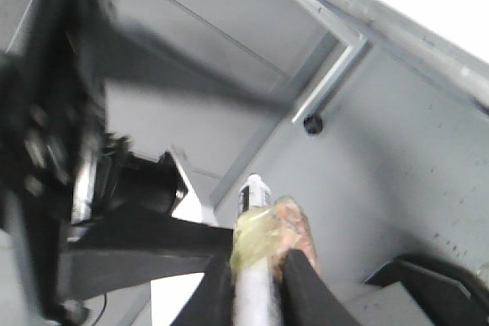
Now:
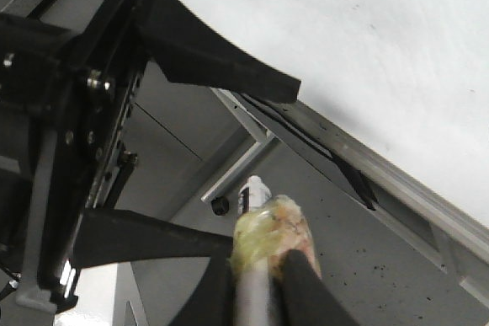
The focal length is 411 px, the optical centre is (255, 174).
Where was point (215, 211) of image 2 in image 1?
[308, 131]
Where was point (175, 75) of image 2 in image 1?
moved
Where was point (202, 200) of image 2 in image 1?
[292, 122]
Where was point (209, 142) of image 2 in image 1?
[295, 55]
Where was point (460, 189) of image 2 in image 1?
out of view
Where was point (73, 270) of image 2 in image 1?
moved
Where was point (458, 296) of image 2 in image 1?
out of view
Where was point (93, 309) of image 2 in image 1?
hidden
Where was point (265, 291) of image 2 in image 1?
moved
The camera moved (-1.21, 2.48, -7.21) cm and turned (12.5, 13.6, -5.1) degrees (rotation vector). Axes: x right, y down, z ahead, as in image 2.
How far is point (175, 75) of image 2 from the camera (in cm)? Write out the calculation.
In image 1: it moved, so can't triangulate
Estimated depth ~ 22.1 cm
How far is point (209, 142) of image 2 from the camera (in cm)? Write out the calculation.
In image 1: (295, 55)
Lens distortion: small
Corrected for the turn = (295, 55) rotated by (-12.5, -13.6, 5.1) degrees = (203, 147)
Disparity in x = 203 - 209 = -6 px, too small to triangulate
Estimated depth ~ 134.4 cm
